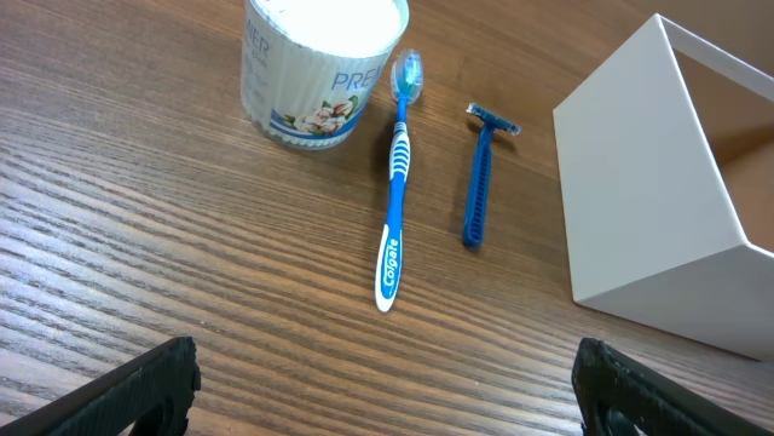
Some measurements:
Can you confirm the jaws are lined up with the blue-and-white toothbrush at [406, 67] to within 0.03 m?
no
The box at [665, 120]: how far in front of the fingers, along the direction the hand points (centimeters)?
The box at [665, 120] is 16.6 cm ahead.
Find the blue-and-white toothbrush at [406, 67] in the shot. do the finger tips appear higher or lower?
In the shot, the finger tips appear lower than the blue-and-white toothbrush at [406, 67].
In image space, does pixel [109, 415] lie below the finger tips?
Yes.
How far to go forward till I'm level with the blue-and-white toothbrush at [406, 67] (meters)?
I'd say 0.223 m.
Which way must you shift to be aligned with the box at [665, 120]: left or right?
My answer: right.
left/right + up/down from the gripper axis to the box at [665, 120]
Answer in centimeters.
You'd move 16.8 cm to the right and 2.3 cm up.
